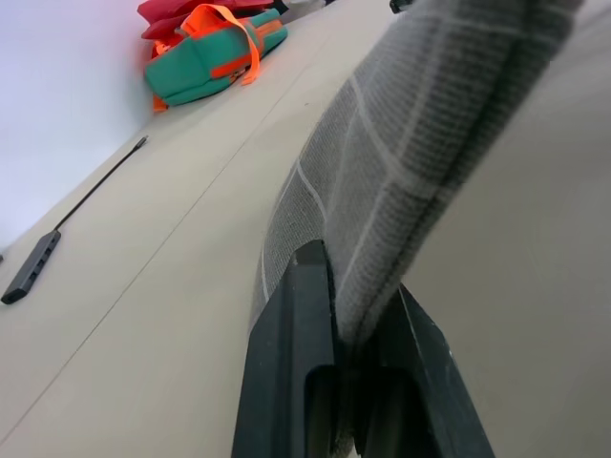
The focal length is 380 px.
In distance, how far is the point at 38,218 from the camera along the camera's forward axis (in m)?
0.573

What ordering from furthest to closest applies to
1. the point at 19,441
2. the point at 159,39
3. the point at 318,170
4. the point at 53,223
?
the point at 159,39, the point at 53,223, the point at 19,441, the point at 318,170

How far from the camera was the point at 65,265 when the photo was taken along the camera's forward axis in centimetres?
39.2

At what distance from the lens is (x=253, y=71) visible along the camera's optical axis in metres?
0.596

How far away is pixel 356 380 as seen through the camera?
63mm

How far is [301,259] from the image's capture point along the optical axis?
0.246ft

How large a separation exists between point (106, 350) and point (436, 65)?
25.9 cm

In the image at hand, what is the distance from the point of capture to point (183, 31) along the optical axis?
618mm

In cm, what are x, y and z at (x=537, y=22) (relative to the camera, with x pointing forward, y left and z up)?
(5.1, -3.2, 2.9)

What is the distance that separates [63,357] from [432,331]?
0.285 metres

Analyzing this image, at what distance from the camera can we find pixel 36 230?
0.543 meters

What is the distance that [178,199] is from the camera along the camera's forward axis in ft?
1.217

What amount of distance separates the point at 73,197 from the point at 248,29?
1.263 ft

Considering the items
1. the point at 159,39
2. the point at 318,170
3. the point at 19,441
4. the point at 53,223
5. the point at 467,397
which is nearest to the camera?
the point at 467,397

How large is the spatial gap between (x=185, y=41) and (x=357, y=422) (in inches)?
26.09

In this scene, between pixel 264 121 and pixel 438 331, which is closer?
pixel 438 331

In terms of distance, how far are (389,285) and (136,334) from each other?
22.4 cm

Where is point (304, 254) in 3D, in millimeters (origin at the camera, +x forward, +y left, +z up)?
(77, 0, -5)

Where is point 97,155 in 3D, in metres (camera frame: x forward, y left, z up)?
(0.647, 0.356, 0.130)

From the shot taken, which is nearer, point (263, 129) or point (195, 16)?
point (263, 129)

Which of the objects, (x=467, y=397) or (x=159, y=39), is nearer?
(x=467, y=397)

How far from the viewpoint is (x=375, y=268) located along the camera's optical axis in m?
0.060

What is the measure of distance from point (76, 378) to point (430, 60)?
269 millimetres
